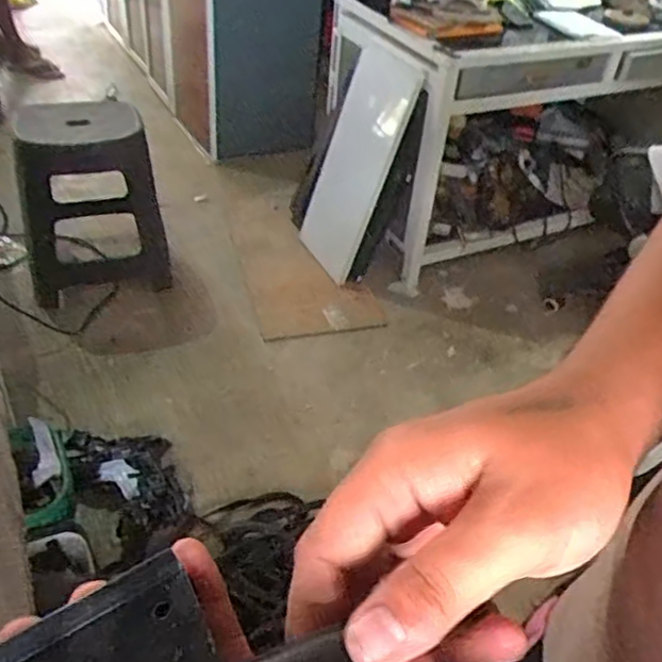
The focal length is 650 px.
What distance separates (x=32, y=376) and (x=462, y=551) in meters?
1.659

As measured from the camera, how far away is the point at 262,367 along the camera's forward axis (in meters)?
1.693

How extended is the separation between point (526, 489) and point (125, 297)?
1.693 m

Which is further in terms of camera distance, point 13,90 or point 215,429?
point 13,90

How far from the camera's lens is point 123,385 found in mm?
1568

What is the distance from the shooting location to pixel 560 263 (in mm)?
2115

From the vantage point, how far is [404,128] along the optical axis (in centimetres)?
174.8

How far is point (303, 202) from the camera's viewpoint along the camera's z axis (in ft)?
7.454

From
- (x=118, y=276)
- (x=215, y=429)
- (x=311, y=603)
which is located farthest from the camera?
(x=118, y=276)

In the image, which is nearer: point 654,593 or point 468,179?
point 654,593

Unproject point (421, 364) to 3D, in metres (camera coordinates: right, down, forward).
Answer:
(0.248, 0.091, 1.775)

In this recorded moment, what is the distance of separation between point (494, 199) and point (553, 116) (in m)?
0.409

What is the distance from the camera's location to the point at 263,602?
4.078 ft

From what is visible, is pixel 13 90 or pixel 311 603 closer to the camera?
pixel 311 603

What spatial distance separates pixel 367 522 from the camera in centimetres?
21.7

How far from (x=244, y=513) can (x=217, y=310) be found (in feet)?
2.136

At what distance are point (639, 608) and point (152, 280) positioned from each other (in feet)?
5.821

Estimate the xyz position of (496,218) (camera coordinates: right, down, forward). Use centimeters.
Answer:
(53.1, -36.0, 207.6)

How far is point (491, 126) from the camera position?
2.155 m

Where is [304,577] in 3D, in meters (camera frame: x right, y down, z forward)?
(-0.008, 0.079, 0.213)

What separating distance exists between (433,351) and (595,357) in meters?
1.566

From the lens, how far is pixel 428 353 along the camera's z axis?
5.908 ft

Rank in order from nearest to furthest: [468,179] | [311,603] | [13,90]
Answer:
[311,603] < [468,179] < [13,90]
